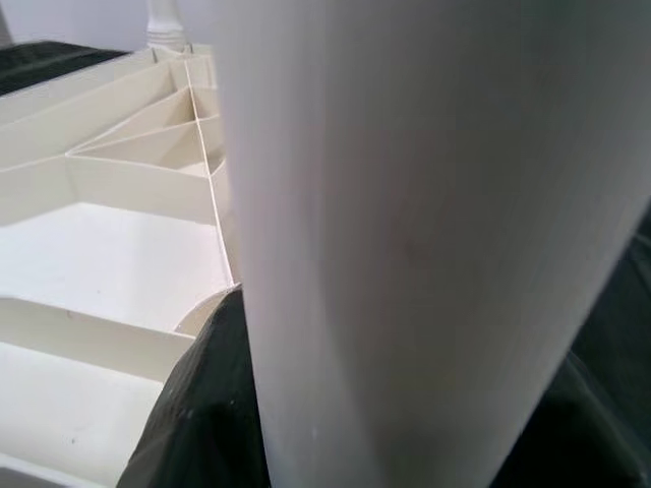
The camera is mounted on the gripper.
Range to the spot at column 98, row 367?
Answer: Roughly 15.9 centimeters from the viewpoint.
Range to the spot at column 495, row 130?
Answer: Roughly 4.3 centimeters from the viewpoint.
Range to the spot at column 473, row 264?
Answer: Roughly 5.1 centimeters from the viewpoint.
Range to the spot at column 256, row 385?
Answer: Roughly 6.1 centimeters from the viewpoint.
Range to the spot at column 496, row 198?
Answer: Roughly 4.7 centimeters from the viewpoint.
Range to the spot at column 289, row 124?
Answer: Roughly 4.7 centimeters from the viewpoint.
